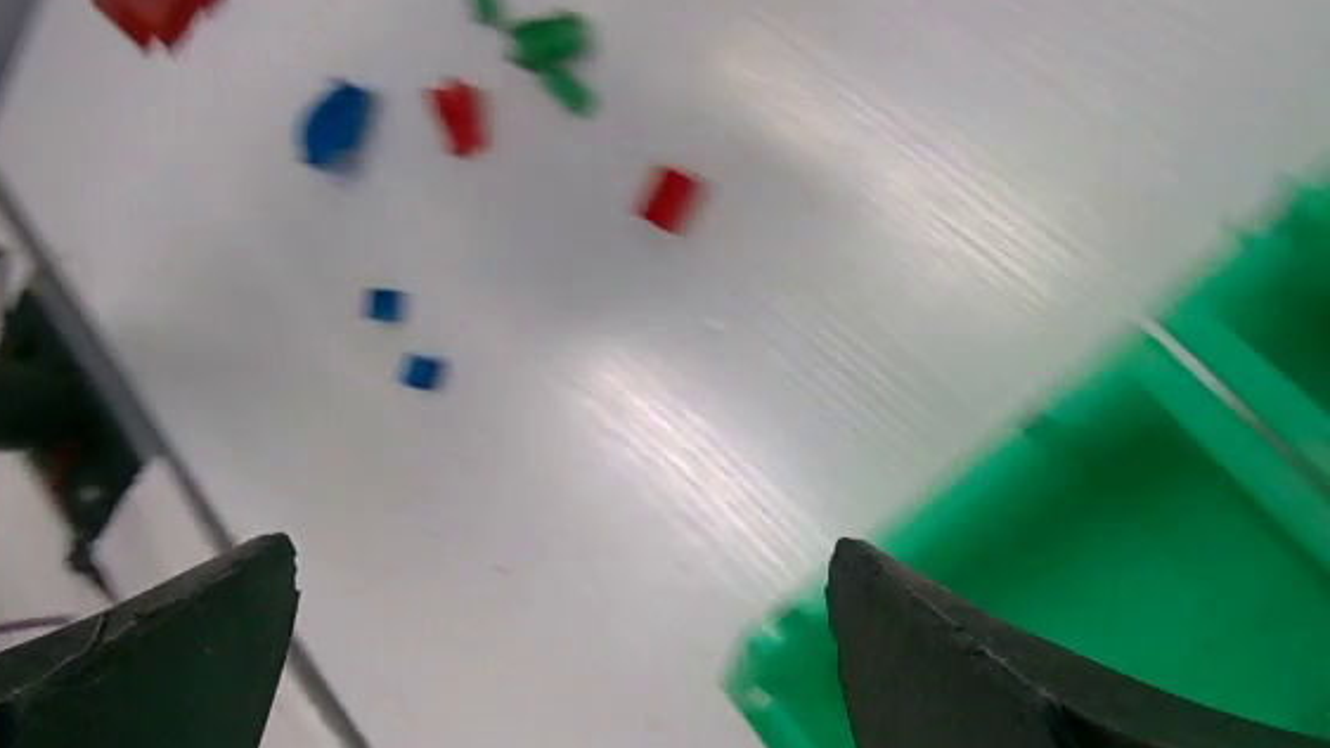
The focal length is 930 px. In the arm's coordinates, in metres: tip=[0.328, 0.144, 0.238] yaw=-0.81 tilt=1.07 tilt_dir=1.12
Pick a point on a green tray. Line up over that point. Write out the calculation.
Green tray: at (1144, 512)
Spot straight below the gripper: (916, 537)
Gap right in the image ~ 0.072 m
Gap up in the image ~ 0.009 m
Image right, in the arm's axes = (cos(yaw), sin(yaw)) = (cos(-0.81), sin(-0.81)) = (0.689, -0.724)
Image up, in the arm's axes = (-sin(yaw), cos(yaw)) = (0.724, 0.689)
Move = gap right * image right + gap up * image up = 0.072 * (0.689, -0.724) + 0.009 * (0.724, 0.689) = (0.056, -0.046) m
Goal = tip + move = (0.328, 0.144) + (0.056, -0.046) = (0.384, 0.098) m
Length of the move = sqrt(0.056**2 + (-0.046)**2) = 0.072 m
Lined up to begin with (within 0.02 m)? 0.072 >= 0.02, so no
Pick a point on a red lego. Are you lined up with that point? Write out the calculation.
Red lego: at (670, 197)
Spot straight below the gripper: (916, 537)
Gap right in the image ~ -0.095 m
Gap up in the image ~ 0.142 m
Image right, in the arm's axes = (cos(yaw), sin(yaw)) = (cos(-0.81), sin(-0.81)) = (0.689, -0.724)
Image up, in the arm's axes = (-sin(yaw), cos(yaw)) = (0.724, 0.689)
Move = gap right * image right + gap up * image up = -0.095 * (0.689, -0.724) + 0.142 * (0.724, 0.689) = (0.037, 0.167) m
Goal = tip + move = (0.328, 0.144) + (0.037, 0.167) = (0.365, 0.311) m
Length of the move = sqrt(0.037**2 + 0.167**2) = 0.171 m
Lined up (within 0.02 m)? 0.171 >= 0.02, so no
